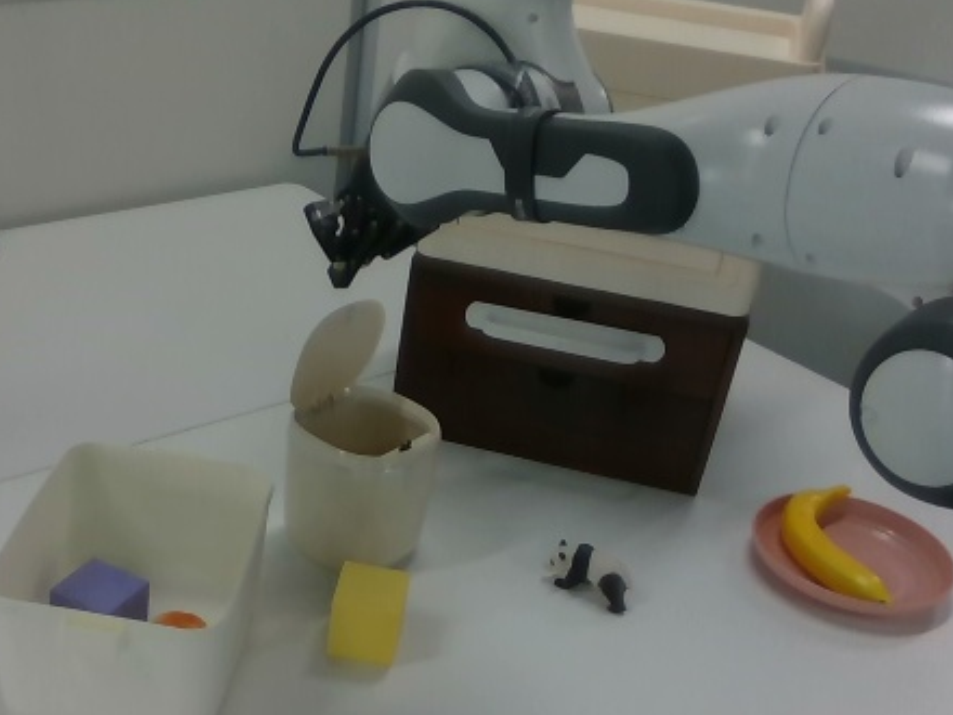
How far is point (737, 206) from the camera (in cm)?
73.5
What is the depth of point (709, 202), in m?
0.741
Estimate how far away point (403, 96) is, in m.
0.862
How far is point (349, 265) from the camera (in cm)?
116.0
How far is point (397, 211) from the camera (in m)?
1.065
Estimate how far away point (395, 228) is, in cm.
111.5
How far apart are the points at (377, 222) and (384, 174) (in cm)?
21.4
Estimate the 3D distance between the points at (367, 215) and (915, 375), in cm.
56.8
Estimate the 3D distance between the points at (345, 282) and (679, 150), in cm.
48.5
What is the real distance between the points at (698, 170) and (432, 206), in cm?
19.6
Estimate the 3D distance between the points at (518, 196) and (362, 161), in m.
0.274
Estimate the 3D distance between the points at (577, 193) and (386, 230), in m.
0.356
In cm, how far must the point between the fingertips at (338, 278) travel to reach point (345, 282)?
1.1
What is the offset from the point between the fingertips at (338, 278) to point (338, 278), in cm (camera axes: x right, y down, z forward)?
0.0, 0.3, -1.5
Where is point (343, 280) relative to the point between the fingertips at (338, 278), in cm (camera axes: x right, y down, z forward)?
0.4, 0.4, -1.5
